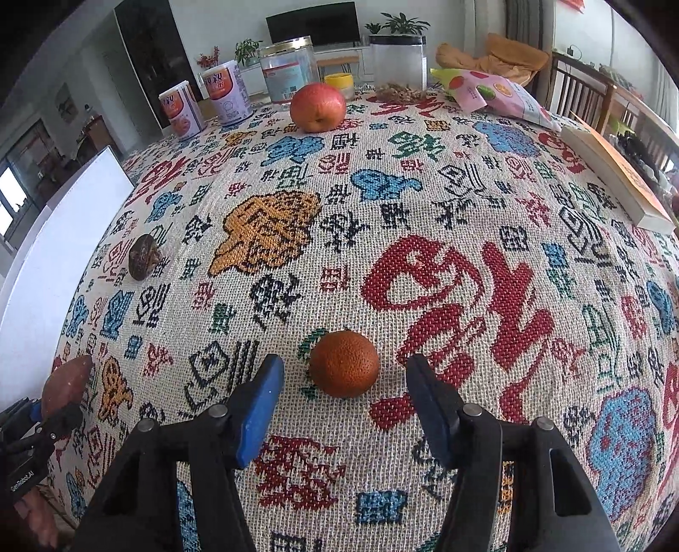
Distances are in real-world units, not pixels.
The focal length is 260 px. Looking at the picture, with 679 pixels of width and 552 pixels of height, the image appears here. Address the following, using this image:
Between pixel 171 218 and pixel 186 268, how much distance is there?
9.8 cm

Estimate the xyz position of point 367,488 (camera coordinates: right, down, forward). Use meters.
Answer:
(0.011, 0.091, 0.097)

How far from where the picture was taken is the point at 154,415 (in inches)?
4.93

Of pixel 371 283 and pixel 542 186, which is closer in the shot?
pixel 371 283

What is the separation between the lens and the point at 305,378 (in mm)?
131

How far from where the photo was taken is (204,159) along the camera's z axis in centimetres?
30.0

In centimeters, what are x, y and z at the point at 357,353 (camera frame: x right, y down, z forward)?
(0.6, 2.6, 11.0)

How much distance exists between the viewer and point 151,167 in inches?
13.44

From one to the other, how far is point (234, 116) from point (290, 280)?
1.241 ft

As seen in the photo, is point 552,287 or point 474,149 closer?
point 552,287

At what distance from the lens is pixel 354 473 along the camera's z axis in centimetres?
10.2

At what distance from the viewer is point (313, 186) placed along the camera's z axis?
0.214m

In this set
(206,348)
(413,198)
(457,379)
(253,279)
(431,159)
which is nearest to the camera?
(457,379)

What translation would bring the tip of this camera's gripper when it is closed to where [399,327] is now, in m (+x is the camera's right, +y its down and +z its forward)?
(0.029, -0.018, 0.010)

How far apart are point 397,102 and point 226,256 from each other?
335 mm

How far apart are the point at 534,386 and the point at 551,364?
1.8cm

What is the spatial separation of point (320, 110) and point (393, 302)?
0.766ft

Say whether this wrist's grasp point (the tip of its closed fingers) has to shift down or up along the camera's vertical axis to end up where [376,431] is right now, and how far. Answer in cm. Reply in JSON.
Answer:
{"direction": "down", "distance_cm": 3.1}

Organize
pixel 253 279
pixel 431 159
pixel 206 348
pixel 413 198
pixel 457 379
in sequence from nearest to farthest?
pixel 457 379 → pixel 206 348 → pixel 253 279 → pixel 413 198 → pixel 431 159

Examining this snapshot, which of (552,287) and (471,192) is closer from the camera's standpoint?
(552,287)

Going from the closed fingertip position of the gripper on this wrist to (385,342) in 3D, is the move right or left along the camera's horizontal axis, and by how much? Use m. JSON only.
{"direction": "right", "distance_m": 0.021}

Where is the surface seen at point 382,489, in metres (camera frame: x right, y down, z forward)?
(0.019, 0.092, 0.096)

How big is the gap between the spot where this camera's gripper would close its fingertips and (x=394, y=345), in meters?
0.028

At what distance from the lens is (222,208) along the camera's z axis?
0.716 feet

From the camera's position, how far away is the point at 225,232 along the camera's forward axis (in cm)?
20.3

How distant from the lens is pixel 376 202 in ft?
0.593

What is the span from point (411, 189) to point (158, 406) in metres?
0.248
